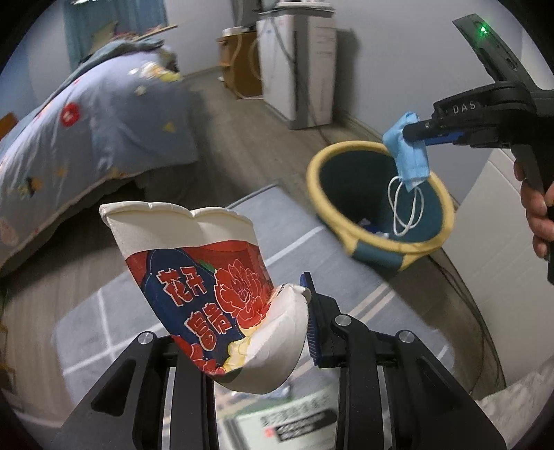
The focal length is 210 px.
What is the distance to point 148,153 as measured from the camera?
47.0cm

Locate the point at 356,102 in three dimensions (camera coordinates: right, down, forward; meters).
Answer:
(0.364, -0.579, 0.810)

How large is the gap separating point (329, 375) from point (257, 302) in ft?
0.561

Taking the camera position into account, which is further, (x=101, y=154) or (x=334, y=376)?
(x=101, y=154)

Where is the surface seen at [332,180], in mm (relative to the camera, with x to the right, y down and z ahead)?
(107, -93, 395)

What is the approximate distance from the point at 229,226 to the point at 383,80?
34.61 inches

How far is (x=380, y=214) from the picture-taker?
18.97 inches

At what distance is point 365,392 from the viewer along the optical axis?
4.2cm

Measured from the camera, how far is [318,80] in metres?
0.768

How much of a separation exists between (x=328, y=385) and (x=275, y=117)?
1.172m

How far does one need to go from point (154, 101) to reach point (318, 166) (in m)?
0.442

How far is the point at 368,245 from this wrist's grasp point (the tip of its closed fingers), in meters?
0.159

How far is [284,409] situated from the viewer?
0.152 metres

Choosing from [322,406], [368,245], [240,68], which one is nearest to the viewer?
[322,406]

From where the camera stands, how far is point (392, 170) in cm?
39.0

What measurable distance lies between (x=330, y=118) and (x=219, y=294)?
1.102 meters

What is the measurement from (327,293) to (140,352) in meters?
0.219

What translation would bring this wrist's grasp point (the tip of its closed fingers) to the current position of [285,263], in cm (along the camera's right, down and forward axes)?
(1.0, 1.0, 13.9)

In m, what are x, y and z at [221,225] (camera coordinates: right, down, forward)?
(-0.025, -0.001, 0.092)

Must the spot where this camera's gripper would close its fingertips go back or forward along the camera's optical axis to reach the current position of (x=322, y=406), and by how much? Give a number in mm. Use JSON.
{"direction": "forward", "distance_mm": 20}

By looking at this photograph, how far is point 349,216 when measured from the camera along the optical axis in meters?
0.498

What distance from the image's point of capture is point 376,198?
0.459m

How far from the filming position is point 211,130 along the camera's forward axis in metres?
1.001

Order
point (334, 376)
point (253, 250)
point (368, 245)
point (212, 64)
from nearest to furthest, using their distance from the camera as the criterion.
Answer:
1. point (253, 250)
2. point (334, 376)
3. point (368, 245)
4. point (212, 64)

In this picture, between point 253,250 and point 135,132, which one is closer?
point 253,250

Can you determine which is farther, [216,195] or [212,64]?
[212,64]

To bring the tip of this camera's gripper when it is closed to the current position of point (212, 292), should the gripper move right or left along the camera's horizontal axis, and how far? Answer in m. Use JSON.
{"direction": "left", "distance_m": 0.023}
